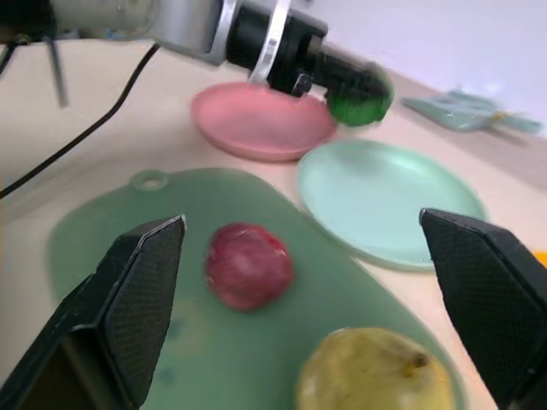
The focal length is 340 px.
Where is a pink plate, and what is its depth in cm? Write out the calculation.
Position in the image: (253, 121)
Opposite edges: (191, 108), (329, 137)
Size in the image = sqrt((329 - 191)**2 + (137 - 108)**2) = 141 px
Physical size ~ 18.4 cm
Depth = focal length * physical size / size in the image = 340 * 18.4 / 141 = 44.4 cm
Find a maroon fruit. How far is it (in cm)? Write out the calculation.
Position in the image: (249, 266)
Opposite edges: (226, 225), (265, 303)
Size in the image = sqrt((265 - 226)**2 + (303 - 225)**2) = 87 px
Physical size ~ 5.9 cm
Depth = focal length * physical size / size in the image = 340 * 5.9 / 87 = 23.1 cm
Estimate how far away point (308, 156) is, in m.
0.379
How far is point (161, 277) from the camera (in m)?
0.080
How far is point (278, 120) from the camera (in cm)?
46.7
